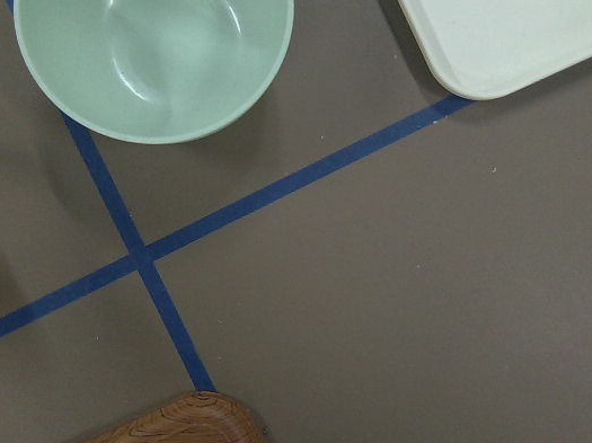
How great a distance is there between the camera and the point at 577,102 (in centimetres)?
31.6

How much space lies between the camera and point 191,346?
299 millimetres

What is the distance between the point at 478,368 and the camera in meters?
0.305

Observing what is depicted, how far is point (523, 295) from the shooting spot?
0.309m

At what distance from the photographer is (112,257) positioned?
0.300 meters

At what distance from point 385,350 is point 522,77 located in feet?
0.584

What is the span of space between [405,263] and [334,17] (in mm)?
151

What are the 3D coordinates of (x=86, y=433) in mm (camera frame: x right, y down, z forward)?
(-119, 120, 294)

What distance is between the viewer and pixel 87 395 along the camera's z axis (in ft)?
0.969

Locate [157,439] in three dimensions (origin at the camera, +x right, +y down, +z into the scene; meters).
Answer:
(-0.076, 0.119, 0.283)

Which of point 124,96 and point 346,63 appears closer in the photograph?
point 124,96

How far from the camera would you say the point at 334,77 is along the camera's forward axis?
31.0cm

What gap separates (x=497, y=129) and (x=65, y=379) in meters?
0.290

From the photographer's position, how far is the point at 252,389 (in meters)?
0.300

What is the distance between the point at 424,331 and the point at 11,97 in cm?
27.6

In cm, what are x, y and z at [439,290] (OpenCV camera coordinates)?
(8.4, 4.0, 30.7)

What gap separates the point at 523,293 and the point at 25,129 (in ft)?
1.004

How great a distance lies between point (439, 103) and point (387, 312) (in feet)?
0.418

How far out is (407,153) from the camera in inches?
12.22

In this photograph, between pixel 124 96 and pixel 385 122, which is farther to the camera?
pixel 385 122
